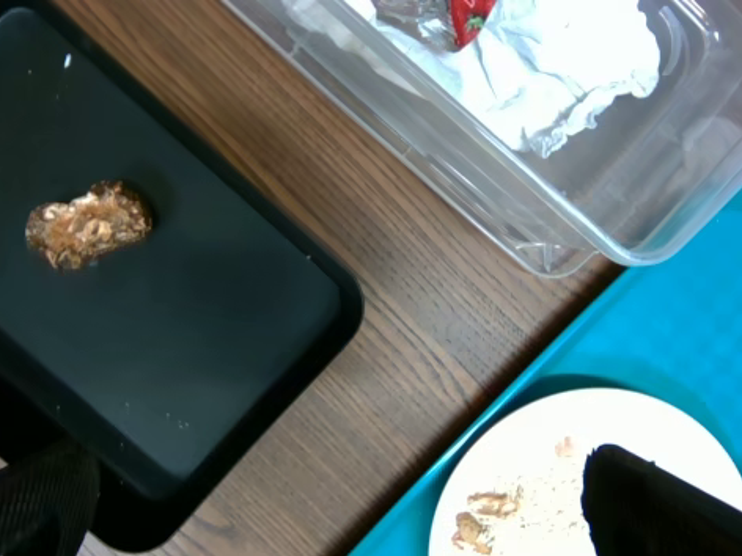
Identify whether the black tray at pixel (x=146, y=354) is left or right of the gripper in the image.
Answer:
left
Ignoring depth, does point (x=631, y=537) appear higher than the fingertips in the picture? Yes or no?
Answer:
No
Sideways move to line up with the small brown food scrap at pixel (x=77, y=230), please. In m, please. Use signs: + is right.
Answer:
-0.138
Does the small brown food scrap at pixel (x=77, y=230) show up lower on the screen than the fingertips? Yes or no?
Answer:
No
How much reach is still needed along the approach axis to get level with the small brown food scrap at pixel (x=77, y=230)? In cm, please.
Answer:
18.0
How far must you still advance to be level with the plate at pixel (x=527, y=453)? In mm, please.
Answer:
152
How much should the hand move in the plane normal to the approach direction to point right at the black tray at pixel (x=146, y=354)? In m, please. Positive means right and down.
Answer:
[-0.112, 0.093]
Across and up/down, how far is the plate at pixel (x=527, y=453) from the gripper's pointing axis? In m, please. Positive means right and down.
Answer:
[0.108, 0.146]
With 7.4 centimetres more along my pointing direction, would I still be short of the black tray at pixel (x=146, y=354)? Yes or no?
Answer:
Yes
